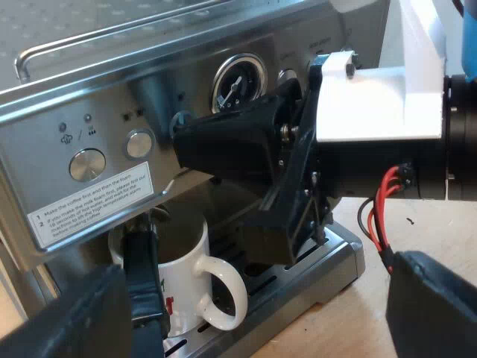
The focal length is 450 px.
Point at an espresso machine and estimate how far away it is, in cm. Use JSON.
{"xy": [98, 101], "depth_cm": 22.0}
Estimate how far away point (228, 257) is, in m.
0.476
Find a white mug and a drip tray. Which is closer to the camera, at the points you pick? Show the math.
White mug: at (186, 264), depth ≈ 35.4 cm
Drip tray: at (282, 291), depth ≈ 44.3 cm
Compare the depths: 35.4 < 44.3
Closer: white mug
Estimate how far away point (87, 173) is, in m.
0.236
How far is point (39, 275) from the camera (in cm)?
36.2
